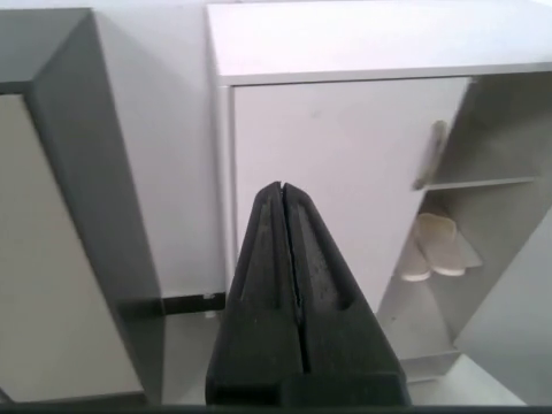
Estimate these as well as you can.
- pixel (274, 101) or pixel (174, 82) in front: Pixel (274, 101)
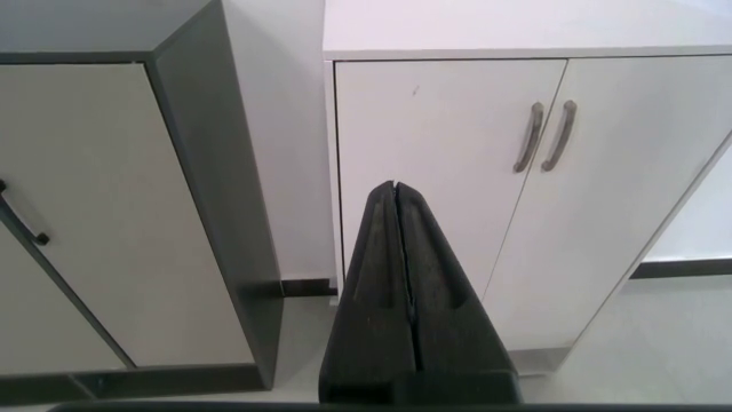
- pixel (708, 223) or pixel (245, 354) in front: Pixel (245, 354)
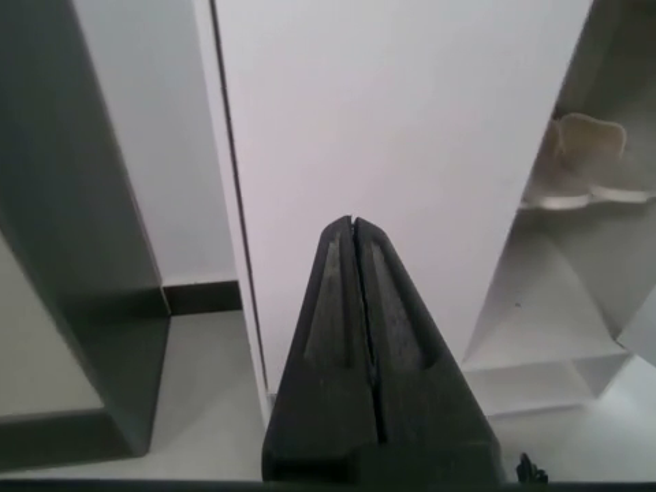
- pixel (290, 305) or pixel (176, 116) in front: Pixel (290, 305)
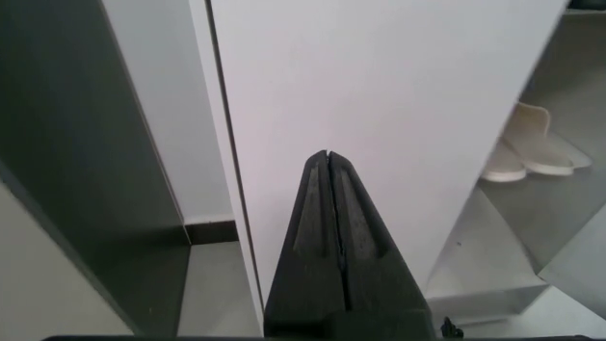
- pixel (184, 224) or pixel (94, 132) in front: Pixel (94, 132)
